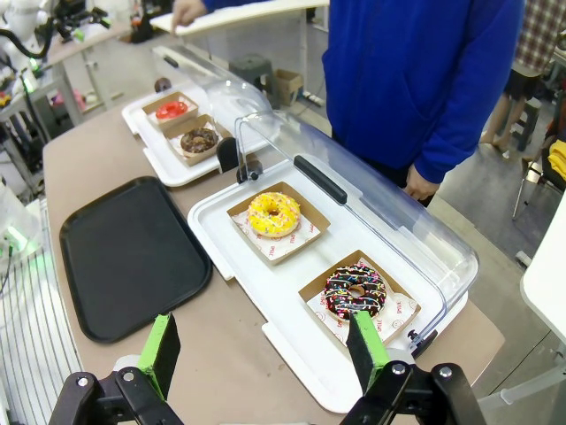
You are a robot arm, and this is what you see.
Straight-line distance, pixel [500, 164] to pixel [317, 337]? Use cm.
It comes to 229.7cm.
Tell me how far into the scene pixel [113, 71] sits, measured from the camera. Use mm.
Approximately 2831mm.
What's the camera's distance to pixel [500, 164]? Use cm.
I'd estimate 200.1cm.
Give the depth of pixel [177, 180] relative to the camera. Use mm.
649mm.
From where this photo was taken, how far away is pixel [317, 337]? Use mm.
I'd say 445mm.
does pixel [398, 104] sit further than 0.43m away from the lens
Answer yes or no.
Yes
